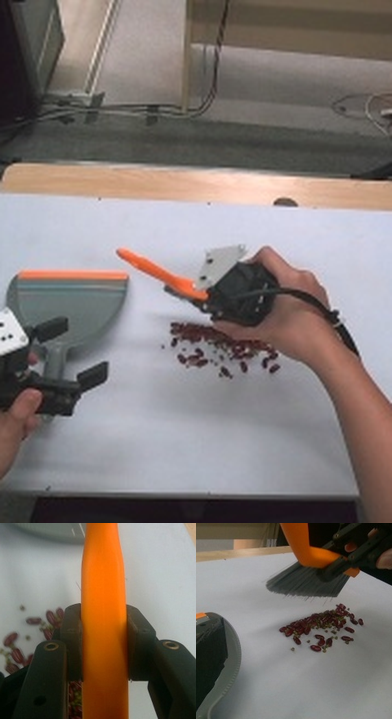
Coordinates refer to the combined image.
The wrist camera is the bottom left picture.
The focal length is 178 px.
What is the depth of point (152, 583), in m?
0.253
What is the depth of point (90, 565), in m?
0.073
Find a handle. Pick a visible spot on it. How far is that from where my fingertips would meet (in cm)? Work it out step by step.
Where the fingertips would meet: at (101, 631), depth ≈ 11.2 cm
Handle: at (104, 605), depth ≈ 7.1 cm
Forward = object depth - fingertip depth = 7.1 - 11.2 = -4.1 cm
Right of the fingertips ≈ -0.2 cm
Down from the fingertips ≈ -1.3 cm
Total distance = √(forward² + right² + down²) = √((-4.1)² + (-0.2)² + (-1.3)²) = 4.3 cm
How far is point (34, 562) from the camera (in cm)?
20.5
